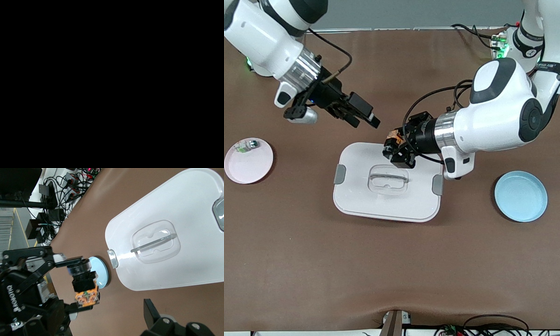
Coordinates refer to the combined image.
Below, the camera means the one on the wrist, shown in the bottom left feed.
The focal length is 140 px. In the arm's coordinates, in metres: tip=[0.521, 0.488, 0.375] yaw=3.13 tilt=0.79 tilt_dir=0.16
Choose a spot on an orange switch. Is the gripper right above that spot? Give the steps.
Orange switch: pixel (87, 297)
Going straight down, the gripper lands at: (173, 261)
Offset right in the image: about -0.057 m
Offset up in the image: about -0.026 m
Image right, in the arm's axes = (cos(yaw), sin(yaw)) = (cos(3.13), sin(3.13)) = (-1.000, 0.012)
Image up, in the arm's axes = (-sin(yaw), cos(yaw)) = (-0.012, -1.000)
Move = offset right * image right + offset up * image up = -0.057 * (-1.000, 0.012) + (-0.026) * (-0.012, -1.000) = (0.057, 0.025) m
Goal = tip + move = (0.521, 0.488) + (0.057, 0.025) = (0.578, 0.513) m
Distance to move = sqrt(0.057^2 + 0.025^2) = 0.062 m
Lined up (within 0.02 m)? 0.062 >= 0.02, so no
